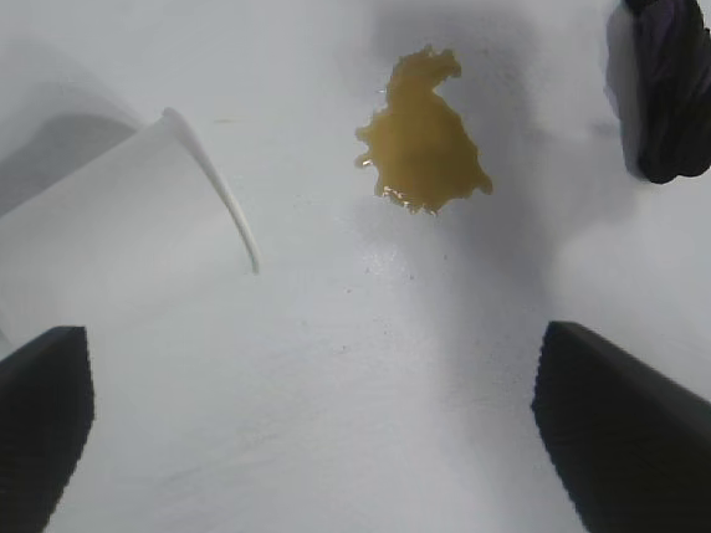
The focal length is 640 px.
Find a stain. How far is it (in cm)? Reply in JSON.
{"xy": [422, 153], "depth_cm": 30.7}
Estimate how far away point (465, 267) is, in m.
0.318
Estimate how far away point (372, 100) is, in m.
0.296
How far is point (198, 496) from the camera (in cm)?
25.8
